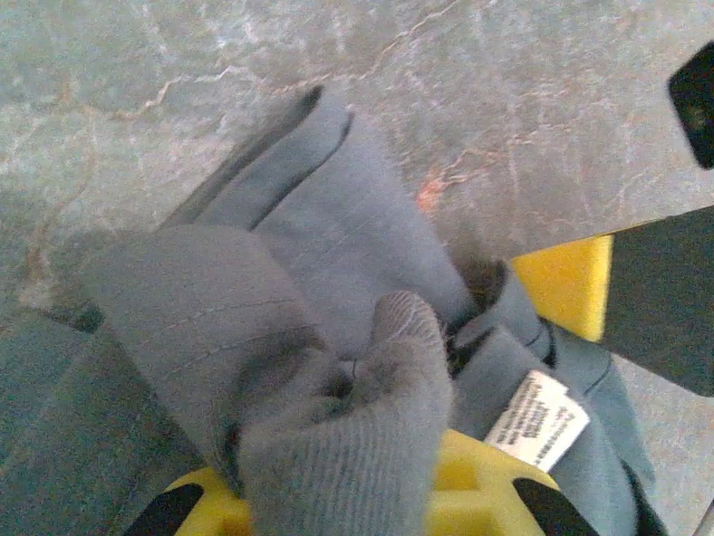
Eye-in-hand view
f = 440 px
- Work out how far point (539, 266) is from the camera's viewpoint. I need it in centimeters.
- 15.5 cm
- What's the distance to point (472, 459) from the camera position (centimeters)?
- 6.8 cm
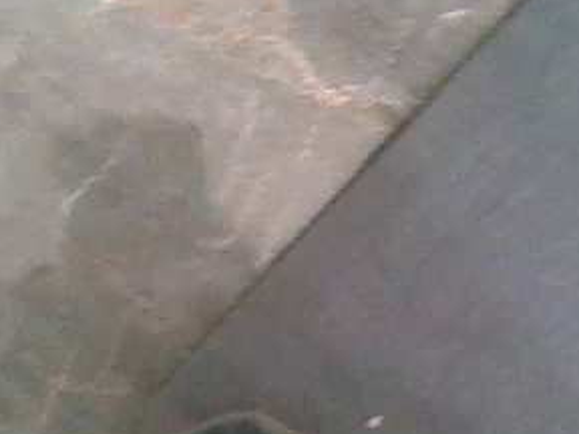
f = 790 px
- Work out how far point (360, 310) is from the camera's viewpoint. I need it in centimeters.
- 16.7 cm
- What's the distance to point (111, 145) from the camera position (centimeters)?
- 15.6 cm
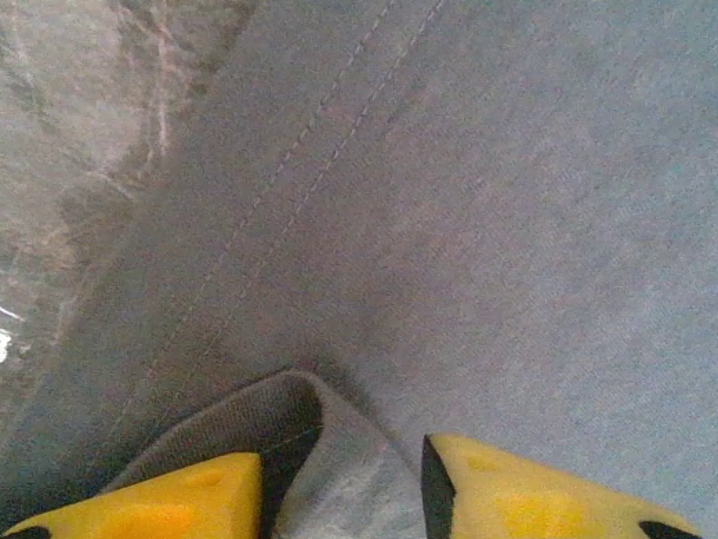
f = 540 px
- Work out how far point (176, 130) is from the camera's viewpoint. I need it in centimeters.
- 8.1 cm
- What's the distance to point (285, 196) from the camera position (centimeters)?
- 8.9 cm
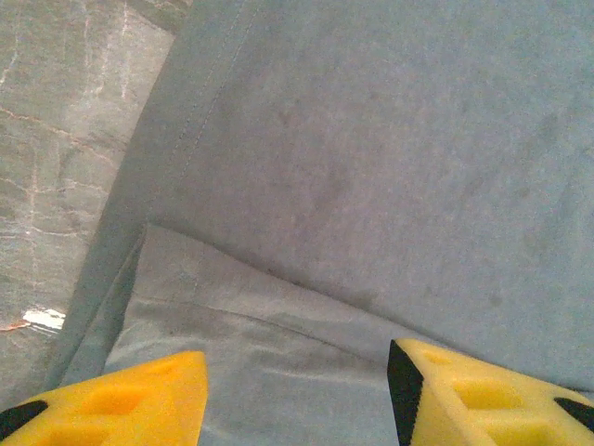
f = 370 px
- Work out how far point (84, 213) is from the camera's viewpoint. I need it in centimeters.
- 13.6 cm
- What's the distance to point (109, 161) from the camera position (centimeters)?
- 13.6 cm
